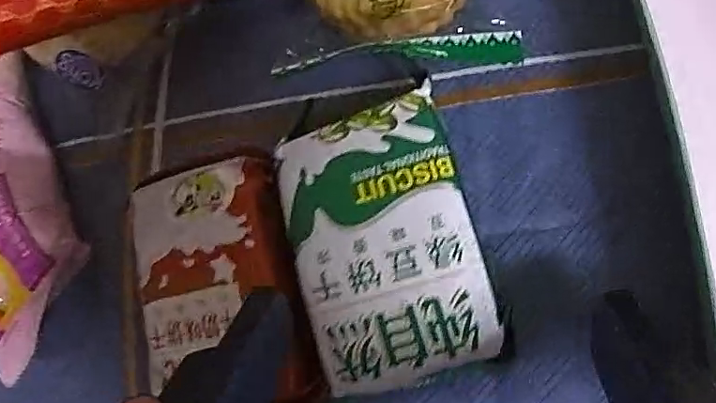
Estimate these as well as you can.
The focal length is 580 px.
Would sliding the green biscuit pack at x=392, y=244 leftward in the image start closing the horizontal gap to the red-brown biscuit pack at x=211, y=262?
yes

If this photo were flipped left-to-right, would the red-brown biscuit pack at x=211, y=262 be to the right or left of the green biscuit pack at x=392, y=244?
right

